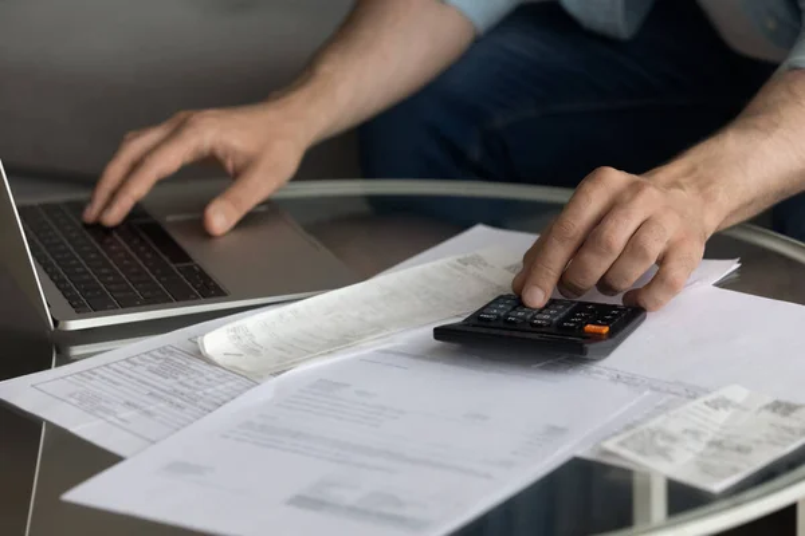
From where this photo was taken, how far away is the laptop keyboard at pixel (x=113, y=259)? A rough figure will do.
It's roughly 1.3 meters from the lens.

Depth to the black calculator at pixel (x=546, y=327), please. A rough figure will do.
Maybe 1.1 meters.

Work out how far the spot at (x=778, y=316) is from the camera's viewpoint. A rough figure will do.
Roughly 1.1 meters from the viewpoint.

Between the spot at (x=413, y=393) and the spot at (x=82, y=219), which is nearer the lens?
The spot at (x=413, y=393) is closest.

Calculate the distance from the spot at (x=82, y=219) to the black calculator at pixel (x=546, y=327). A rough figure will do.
About 0.5 meters apart.

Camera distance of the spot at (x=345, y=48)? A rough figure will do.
Around 1.6 meters.

